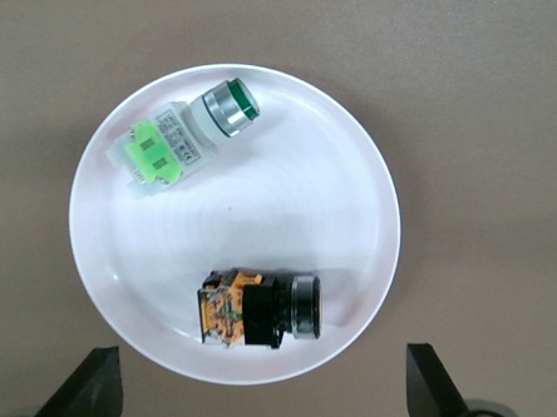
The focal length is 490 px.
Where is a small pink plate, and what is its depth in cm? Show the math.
Location: (375, 188)
Edges: (69, 224), (399, 224)
Size in pixels = 399 - 69 = 330 px
Physical size ≈ 18.3 cm
Distance = focal length * physical size / size in pixels = 490 * 18.3 / 330 = 27.2 cm
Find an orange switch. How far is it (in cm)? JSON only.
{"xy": [260, 308], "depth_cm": 26.3}
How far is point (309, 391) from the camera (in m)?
0.305
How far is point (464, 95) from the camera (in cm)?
26.6
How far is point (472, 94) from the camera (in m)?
0.266
